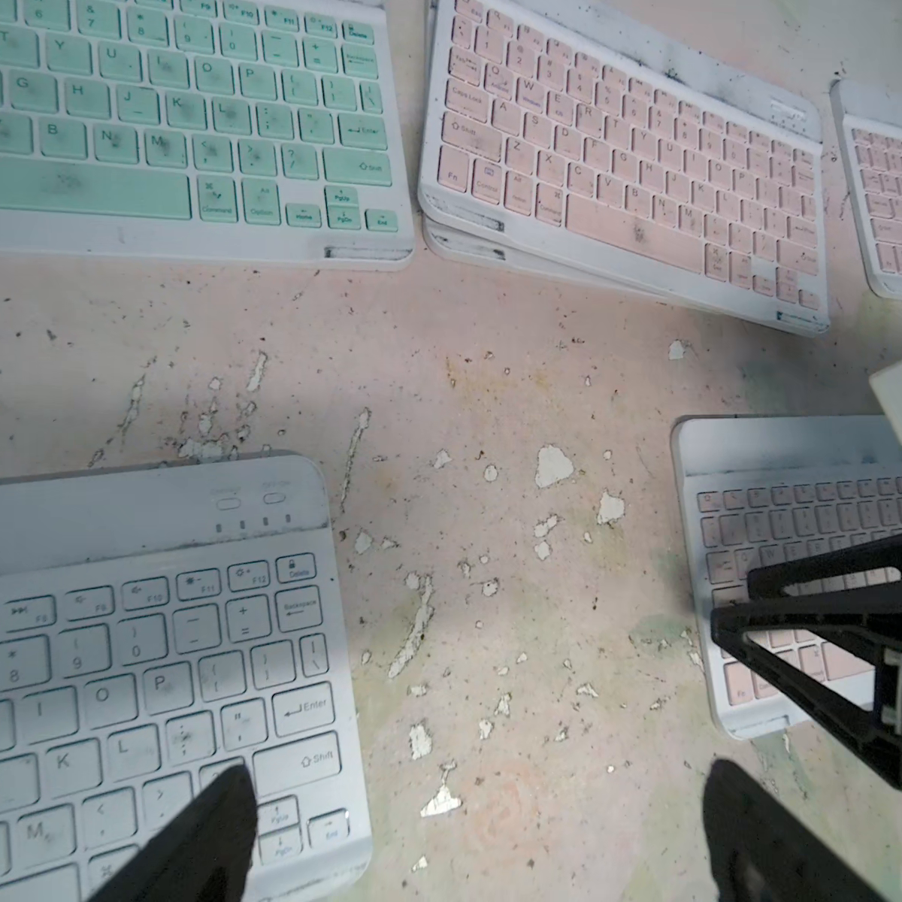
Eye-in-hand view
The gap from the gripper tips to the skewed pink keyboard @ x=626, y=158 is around 27.2 centimetres.
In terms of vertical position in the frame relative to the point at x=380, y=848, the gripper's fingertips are further up.
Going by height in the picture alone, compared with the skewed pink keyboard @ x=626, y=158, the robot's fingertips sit lower.
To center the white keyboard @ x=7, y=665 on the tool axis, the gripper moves 15.6 centimetres to the left and 4.0 centimetres down.
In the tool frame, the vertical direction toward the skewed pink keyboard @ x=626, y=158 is up.
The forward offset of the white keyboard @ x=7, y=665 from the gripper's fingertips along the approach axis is 5.8 centimetres.
